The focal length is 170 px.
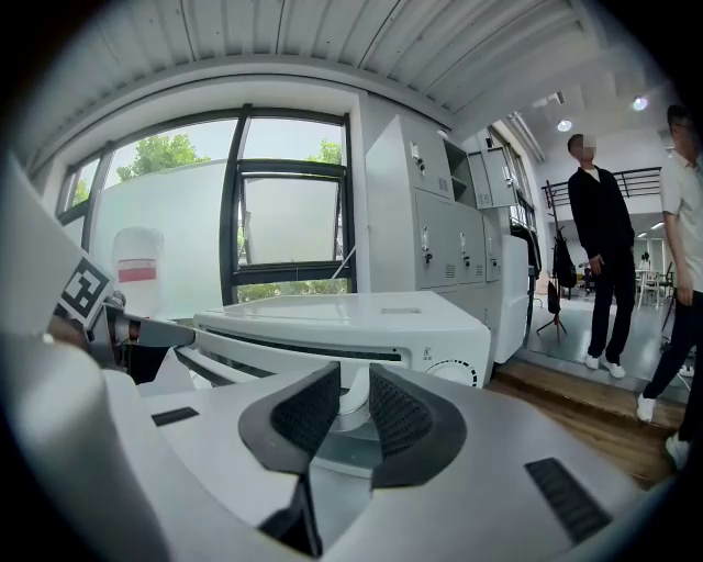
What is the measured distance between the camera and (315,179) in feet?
4.070

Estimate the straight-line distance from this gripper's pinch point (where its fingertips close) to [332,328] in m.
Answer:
0.051

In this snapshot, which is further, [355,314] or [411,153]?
[411,153]

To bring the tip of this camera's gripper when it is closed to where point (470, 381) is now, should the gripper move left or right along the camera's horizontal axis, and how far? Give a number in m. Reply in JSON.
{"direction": "right", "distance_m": 0.110}

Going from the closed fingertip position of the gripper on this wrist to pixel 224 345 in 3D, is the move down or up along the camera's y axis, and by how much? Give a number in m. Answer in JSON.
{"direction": "down", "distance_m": 0.025}

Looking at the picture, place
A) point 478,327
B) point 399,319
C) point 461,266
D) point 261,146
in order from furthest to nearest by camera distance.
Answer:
point 261,146 > point 461,266 > point 399,319 > point 478,327

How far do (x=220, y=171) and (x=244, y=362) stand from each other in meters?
1.526

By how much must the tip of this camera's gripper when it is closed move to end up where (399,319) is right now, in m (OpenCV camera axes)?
(0.053, -0.015, 0.056)

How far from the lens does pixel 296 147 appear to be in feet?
3.799

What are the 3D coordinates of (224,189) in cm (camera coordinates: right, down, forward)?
(-90.8, -65.5, 90.2)

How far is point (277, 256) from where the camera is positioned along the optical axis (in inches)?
48.93

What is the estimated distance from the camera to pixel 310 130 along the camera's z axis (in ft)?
3.887

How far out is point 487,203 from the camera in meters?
0.792

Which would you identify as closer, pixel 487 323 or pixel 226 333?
pixel 226 333

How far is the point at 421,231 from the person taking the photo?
2.171 ft

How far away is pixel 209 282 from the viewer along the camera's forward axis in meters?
0.990

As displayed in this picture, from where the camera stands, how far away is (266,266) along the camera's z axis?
1.087m

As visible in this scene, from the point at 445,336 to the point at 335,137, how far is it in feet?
6.029

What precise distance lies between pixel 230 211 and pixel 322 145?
988 mm

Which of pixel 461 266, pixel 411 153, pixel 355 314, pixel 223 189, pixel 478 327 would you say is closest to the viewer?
pixel 478 327

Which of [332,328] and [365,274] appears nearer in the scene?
[332,328]

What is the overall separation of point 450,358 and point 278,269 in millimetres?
1174

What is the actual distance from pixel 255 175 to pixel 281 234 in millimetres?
523

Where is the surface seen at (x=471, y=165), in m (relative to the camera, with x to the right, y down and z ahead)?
(0.768, -0.763, 0.810)

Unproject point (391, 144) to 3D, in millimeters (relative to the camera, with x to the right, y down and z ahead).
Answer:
(196, -715, 702)

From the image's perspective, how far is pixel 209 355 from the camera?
17.8cm

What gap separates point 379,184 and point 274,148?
1.022 m
